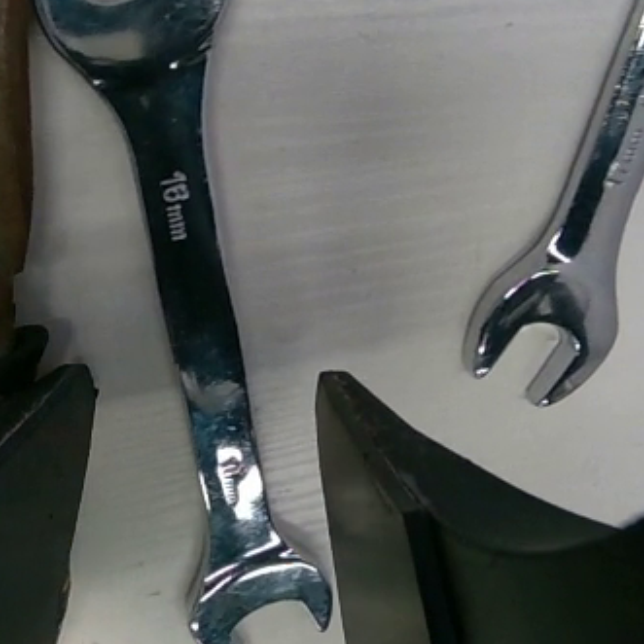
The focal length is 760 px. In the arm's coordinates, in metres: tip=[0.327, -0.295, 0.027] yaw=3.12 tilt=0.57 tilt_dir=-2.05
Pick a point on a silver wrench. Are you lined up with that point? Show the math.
Silver wrench: at (183, 250)
Going straight down, the gripper lands at: (201, 380)
Error right in the picture ≈ -0.003 m
Error up in the picture ≈ 0.028 m
Picture right, in the arm's axes = (cos(yaw), sin(yaw)) = (cos(3.12), sin(3.12)) = (-1.000, 0.022)
Picture up, in the arm's axes = (-sin(yaw), cos(yaw)) = (-0.022, -1.000)
Move = error right × picture right + error up × picture up = -0.003 × (-1.000, 0.022) + 0.028 × (-0.022, -1.000) = (0.002, -0.028) m
New position = tip + move = (0.327, -0.295) + (0.002, -0.028) = (0.329, -0.323) m
Length of the move = √(0.002² + (-0.028)²) = 0.028 m
Lined up (within 0.02 m)? 0.028 ≥ 0.02, so no
